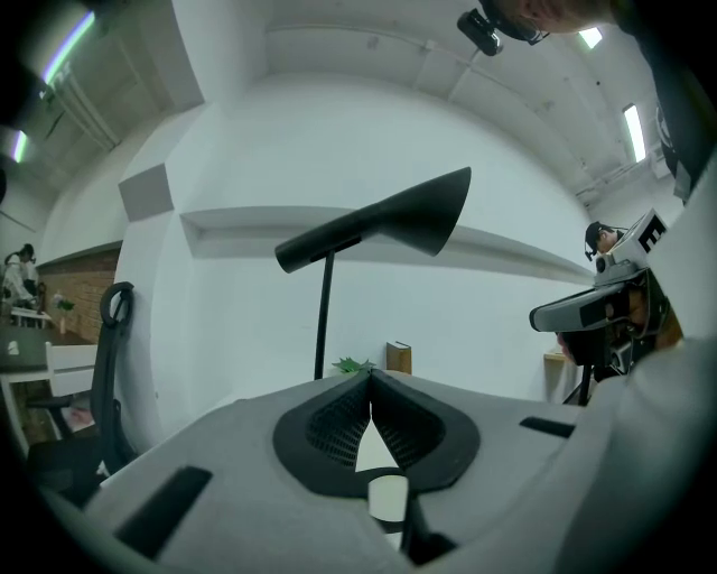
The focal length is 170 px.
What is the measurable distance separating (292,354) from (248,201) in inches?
24.39

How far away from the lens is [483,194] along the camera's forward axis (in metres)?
0.736

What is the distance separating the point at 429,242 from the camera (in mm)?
205

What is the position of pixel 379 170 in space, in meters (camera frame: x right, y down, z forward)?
(0.077, -0.503, 0.647)

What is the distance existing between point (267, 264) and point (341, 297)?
348 millimetres

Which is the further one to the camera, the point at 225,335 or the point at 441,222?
the point at 225,335

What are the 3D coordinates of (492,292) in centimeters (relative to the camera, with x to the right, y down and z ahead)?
(76.4, 3.0, 84.4)

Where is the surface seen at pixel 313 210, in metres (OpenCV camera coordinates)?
(-0.183, -0.291, 0.596)

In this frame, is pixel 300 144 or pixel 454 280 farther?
pixel 454 280

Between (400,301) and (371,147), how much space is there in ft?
2.422

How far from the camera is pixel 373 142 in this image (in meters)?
0.676

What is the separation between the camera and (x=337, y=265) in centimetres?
71.4

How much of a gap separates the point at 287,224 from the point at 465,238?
88.8 cm

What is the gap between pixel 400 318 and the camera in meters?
0.719

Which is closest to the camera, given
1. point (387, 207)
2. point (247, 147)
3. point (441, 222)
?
point (441, 222)

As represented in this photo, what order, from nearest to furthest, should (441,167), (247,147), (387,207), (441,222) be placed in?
(441,222) < (387,207) < (247,147) < (441,167)

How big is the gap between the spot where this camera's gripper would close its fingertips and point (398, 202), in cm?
18.9

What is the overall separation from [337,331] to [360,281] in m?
0.226

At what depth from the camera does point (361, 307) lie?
69.8 cm

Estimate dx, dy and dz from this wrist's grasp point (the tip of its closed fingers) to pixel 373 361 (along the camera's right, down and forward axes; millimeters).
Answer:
(43, 256, 555)

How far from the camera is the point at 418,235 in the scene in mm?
206

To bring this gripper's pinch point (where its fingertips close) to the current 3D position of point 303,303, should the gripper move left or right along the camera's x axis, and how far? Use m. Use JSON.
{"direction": "left", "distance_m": 0.243}

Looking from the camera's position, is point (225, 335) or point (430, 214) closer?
point (430, 214)

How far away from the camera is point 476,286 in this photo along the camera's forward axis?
2.718 feet

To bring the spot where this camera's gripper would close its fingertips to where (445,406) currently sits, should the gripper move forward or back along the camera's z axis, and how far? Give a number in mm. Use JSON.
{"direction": "back", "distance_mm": 51}

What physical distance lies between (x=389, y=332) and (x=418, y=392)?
64.7 cm

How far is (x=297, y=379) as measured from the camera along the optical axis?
0.598m
